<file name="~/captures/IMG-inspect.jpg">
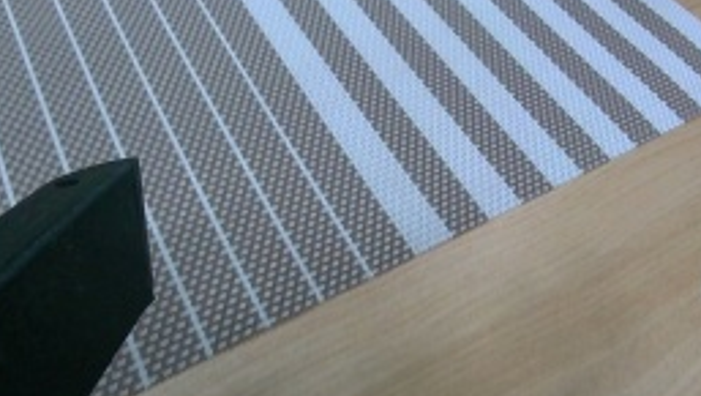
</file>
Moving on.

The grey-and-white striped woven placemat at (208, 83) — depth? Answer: 6.5 inches.
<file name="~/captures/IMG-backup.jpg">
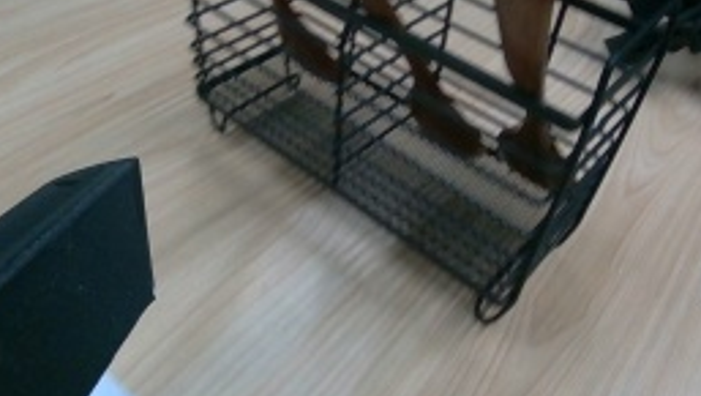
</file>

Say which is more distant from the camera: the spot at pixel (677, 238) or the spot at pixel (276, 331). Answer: The spot at pixel (677, 238).
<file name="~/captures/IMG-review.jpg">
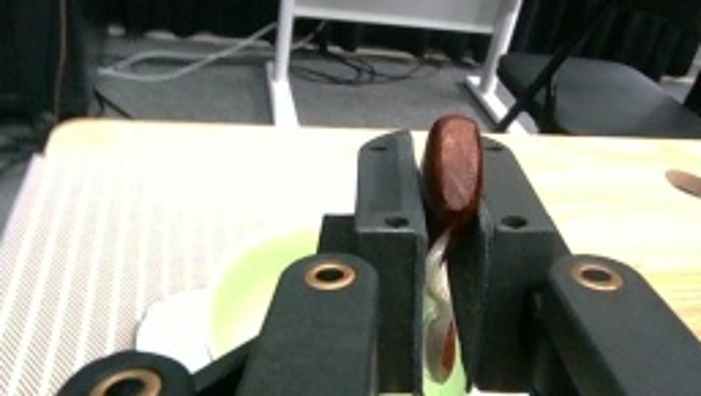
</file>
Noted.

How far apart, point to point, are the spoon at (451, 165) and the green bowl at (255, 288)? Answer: 8.2 inches.
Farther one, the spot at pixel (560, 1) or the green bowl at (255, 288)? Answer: The spot at pixel (560, 1).
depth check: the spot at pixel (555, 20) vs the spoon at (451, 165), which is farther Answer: The spot at pixel (555, 20).
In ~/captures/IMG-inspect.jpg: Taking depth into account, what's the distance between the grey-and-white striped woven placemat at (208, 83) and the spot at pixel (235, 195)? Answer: 1.5 inches.
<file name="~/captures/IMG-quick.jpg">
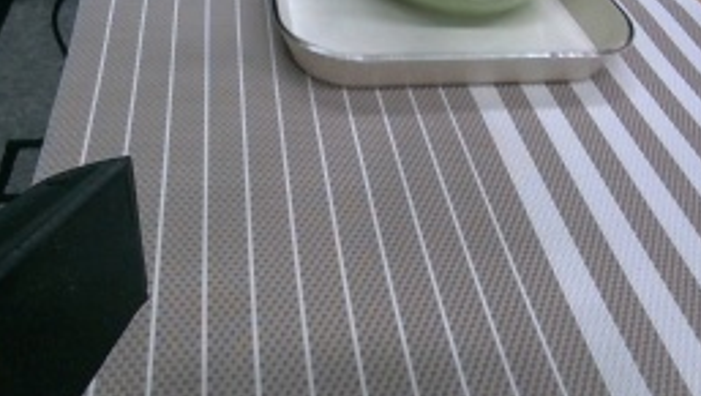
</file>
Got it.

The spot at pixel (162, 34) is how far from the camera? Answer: 9.5 inches.
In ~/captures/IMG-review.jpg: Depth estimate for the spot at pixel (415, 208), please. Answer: 3.3 inches.
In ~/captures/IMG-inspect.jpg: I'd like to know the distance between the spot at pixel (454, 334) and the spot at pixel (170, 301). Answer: 2.4 inches.
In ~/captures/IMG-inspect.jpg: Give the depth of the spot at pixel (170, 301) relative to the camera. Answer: 5.1 inches.
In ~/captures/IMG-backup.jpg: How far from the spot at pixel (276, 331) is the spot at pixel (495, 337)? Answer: 3.8 inches.
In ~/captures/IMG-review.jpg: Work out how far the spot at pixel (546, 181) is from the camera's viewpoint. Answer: 19.8 inches.
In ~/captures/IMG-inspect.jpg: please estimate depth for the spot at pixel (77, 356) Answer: 3.0 inches.
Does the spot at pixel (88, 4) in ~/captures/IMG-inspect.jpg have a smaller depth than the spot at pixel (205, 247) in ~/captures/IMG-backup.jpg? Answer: Yep.
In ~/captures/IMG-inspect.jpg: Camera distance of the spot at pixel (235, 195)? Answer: 5.7 inches.
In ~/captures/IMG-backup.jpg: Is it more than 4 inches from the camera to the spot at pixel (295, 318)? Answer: Yep.
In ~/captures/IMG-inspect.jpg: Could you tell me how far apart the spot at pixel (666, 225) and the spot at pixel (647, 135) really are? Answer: 1.3 inches.
